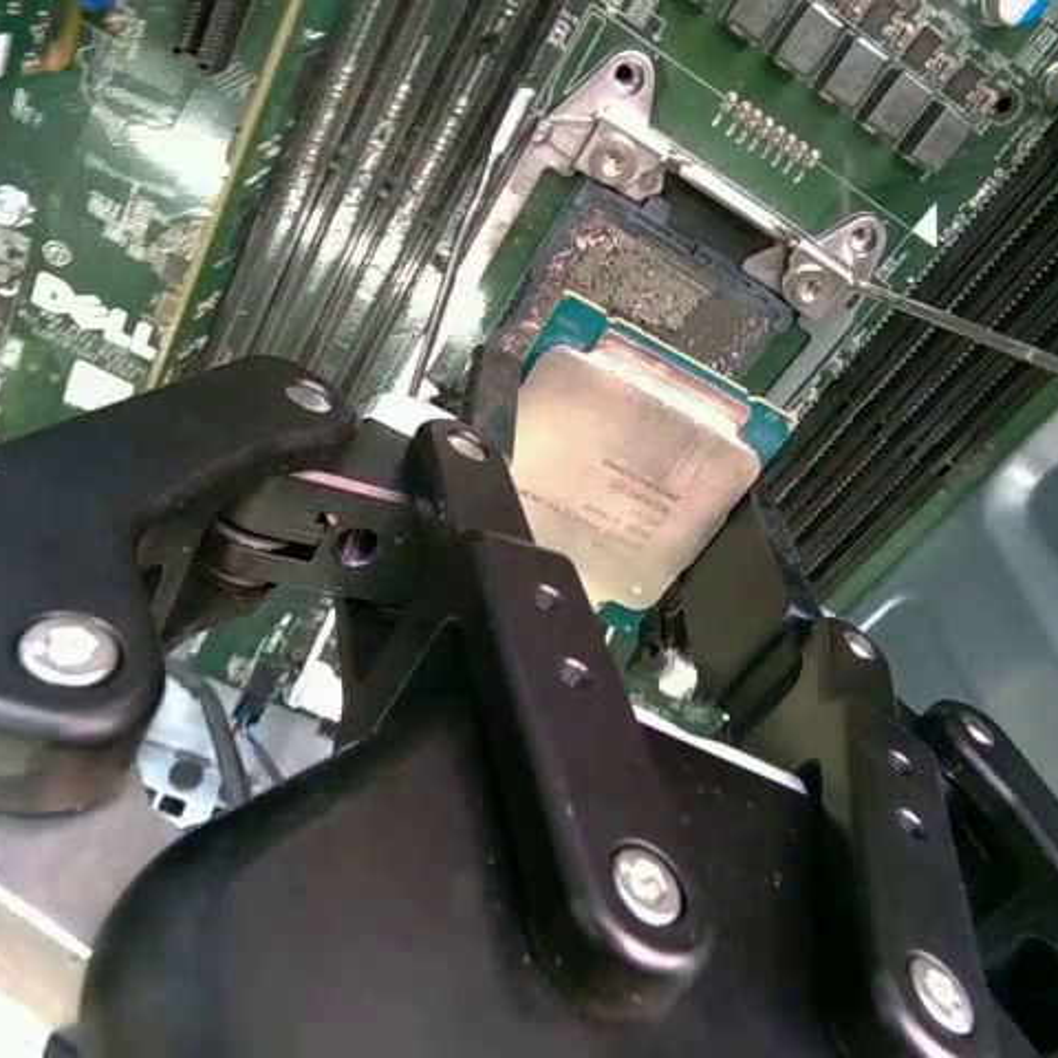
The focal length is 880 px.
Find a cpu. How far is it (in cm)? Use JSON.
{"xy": [622, 450], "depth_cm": 14.3}
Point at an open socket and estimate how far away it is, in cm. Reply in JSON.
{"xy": [671, 278], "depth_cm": 17.6}
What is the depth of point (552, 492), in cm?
14.7
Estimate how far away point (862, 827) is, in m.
0.081
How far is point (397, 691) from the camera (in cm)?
9.2
